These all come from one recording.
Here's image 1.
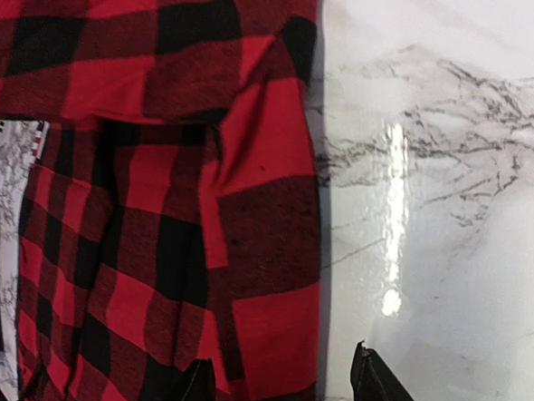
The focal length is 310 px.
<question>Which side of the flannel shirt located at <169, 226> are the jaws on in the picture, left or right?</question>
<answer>Right.</answer>
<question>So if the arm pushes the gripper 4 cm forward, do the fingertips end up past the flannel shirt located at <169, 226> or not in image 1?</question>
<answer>No.</answer>
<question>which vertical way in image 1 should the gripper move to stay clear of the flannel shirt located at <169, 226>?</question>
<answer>Down.</answer>
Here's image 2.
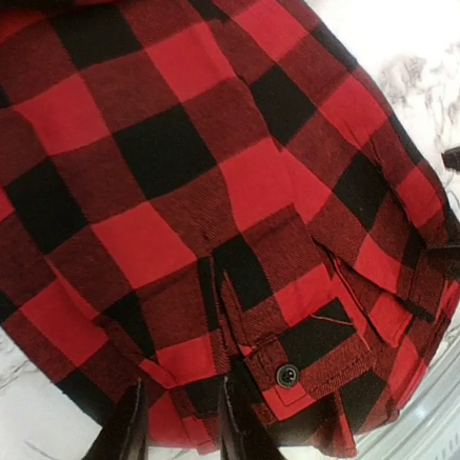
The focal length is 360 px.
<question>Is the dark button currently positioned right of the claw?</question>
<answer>Yes.</answer>
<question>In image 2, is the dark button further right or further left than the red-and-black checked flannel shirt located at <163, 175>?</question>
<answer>Right.</answer>
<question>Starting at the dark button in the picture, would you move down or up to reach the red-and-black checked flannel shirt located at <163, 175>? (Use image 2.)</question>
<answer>Up.</answer>
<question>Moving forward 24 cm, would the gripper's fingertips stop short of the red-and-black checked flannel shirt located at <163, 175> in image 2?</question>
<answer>No.</answer>
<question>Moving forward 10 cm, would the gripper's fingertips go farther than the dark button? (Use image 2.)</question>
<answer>Yes.</answer>
